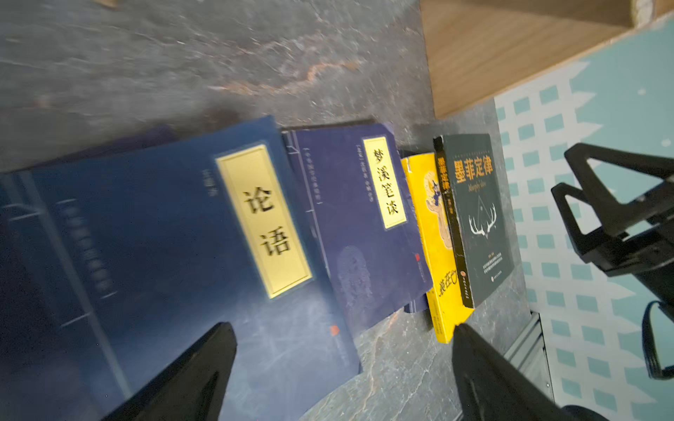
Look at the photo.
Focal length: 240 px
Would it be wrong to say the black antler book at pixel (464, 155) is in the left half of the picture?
Yes
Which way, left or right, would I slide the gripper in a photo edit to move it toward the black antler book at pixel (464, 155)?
Right
